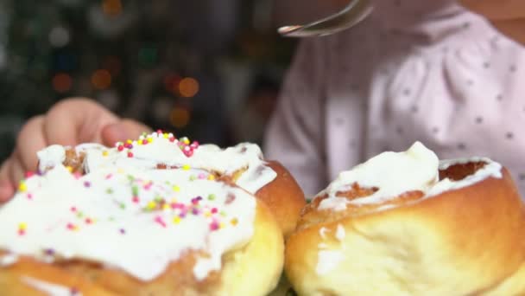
- I'm wondering how far the second cream-topped bun seen at (x=194, y=157) is from the spot at (x=72, y=152).
- 4.0cm
- Give me the depth of the second cream-topped bun seen at (x=194, y=157).
- 26.5cm
- Depth check: which is nearer the camera, the spot at (x=72, y=152) or the spot at (x=504, y=17)?
- the spot at (x=72, y=152)
- how far away is the spot at (x=521, y=2) from the camera in this shot
- 30.8cm
